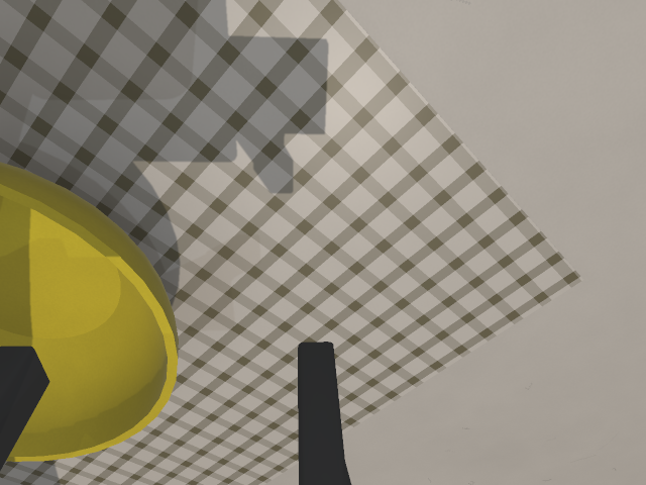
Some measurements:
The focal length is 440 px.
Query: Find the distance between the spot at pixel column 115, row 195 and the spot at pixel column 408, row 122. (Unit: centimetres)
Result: 9.7 centimetres
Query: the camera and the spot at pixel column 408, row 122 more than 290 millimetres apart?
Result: no
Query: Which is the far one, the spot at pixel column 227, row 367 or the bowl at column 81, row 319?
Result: the spot at pixel column 227, row 367
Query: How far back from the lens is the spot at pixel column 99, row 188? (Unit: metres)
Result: 0.141 metres
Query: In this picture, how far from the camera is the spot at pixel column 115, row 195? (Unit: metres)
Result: 0.143 metres
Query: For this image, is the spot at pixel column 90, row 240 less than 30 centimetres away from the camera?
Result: yes
